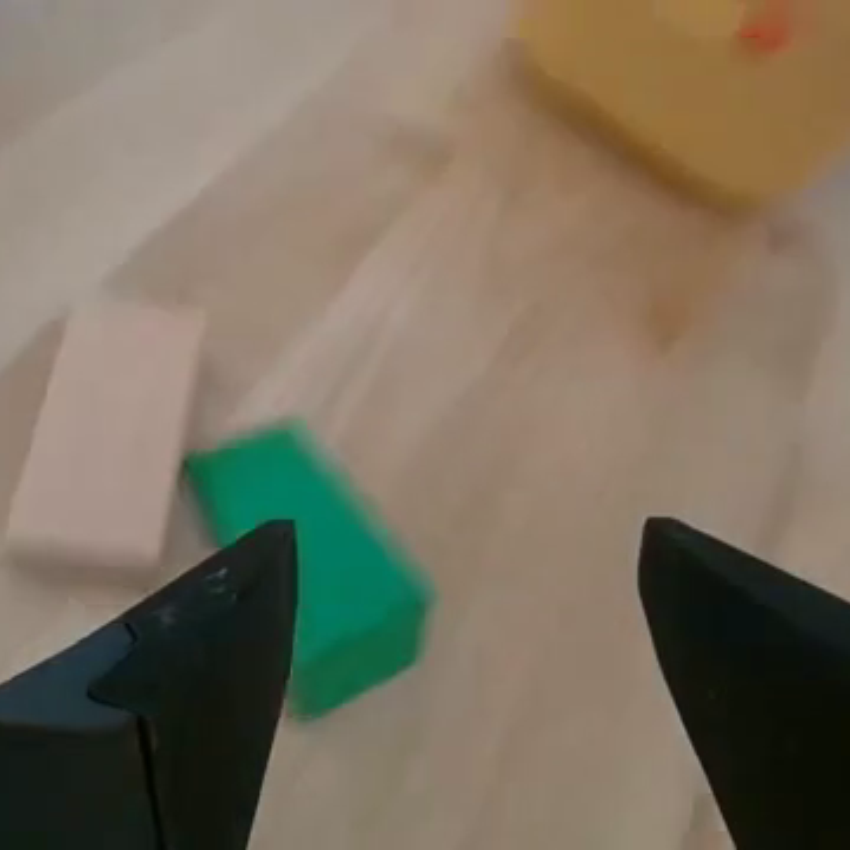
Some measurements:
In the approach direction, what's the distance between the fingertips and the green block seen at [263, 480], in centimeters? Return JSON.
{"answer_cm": 5.6}
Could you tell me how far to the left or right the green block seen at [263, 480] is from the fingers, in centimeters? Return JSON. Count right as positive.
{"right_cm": -3.9}
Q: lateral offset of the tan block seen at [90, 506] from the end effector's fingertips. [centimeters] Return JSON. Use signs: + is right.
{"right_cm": -6.9}
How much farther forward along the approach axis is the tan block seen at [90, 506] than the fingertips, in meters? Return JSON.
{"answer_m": 0.038}
